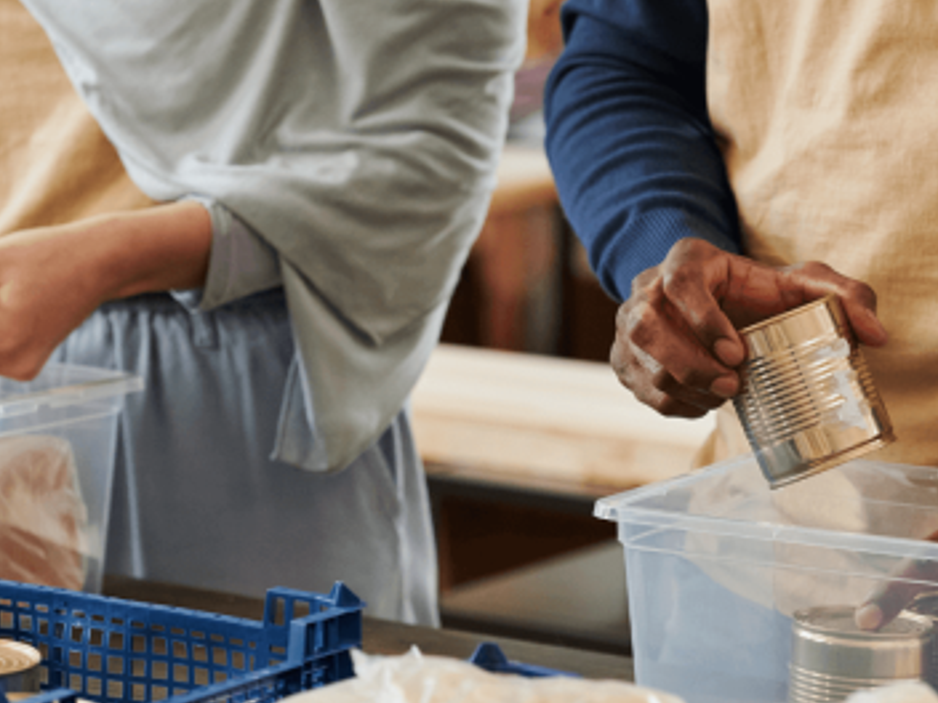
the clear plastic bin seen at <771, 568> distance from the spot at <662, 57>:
0.6 m.
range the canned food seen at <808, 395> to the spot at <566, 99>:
0.5 m.
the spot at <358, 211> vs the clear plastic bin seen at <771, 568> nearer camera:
The clear plastic bin seen at <771, 568>.
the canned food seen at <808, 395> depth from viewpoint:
1.3 m.
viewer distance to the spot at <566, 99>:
1.8 m.
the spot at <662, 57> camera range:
1.7 m.
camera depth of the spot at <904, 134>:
1.5 m.
